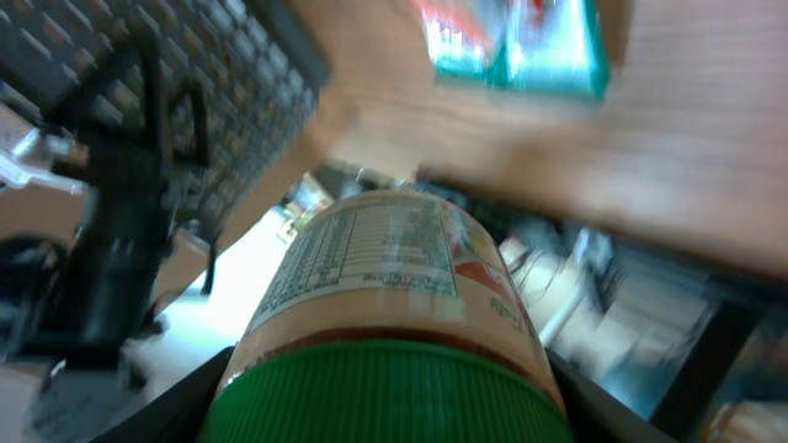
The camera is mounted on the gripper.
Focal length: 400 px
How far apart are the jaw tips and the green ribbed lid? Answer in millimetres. 41
